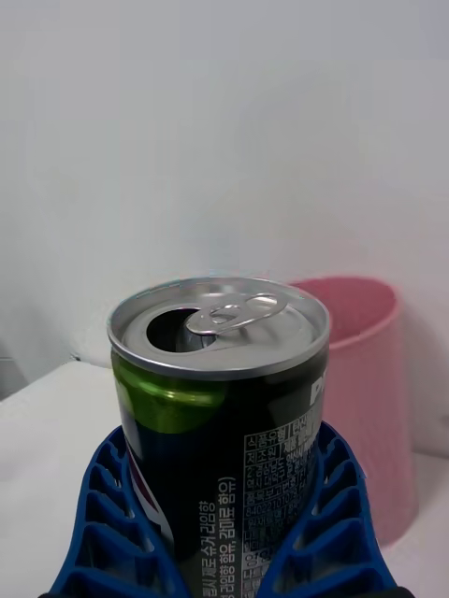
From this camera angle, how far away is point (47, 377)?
93.4 centimetres

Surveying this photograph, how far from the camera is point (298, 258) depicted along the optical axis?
420 millimetres

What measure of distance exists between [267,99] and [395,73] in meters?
0.120

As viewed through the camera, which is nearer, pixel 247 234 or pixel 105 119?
pixel 247 234

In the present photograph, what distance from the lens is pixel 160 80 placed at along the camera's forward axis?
0.440 metres

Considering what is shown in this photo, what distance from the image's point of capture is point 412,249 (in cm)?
34.1

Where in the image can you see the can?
(220, 420)

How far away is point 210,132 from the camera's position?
0.424 metres

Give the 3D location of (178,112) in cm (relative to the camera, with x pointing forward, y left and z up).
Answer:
(44.3, 5.1, 23.0)

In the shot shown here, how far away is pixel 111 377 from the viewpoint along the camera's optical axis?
83.6 centimetres

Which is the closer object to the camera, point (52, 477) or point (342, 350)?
point (342, 350)

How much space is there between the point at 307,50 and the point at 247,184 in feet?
0.461

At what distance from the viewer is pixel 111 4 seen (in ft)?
1.440

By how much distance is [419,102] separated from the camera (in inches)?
11.52

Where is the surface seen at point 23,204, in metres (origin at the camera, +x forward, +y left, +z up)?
(0.807, 0.435, 0.217)

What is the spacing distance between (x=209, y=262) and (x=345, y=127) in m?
0.245

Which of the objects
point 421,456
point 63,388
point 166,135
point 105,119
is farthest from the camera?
point 63,388

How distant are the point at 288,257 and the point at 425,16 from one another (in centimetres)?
23.7
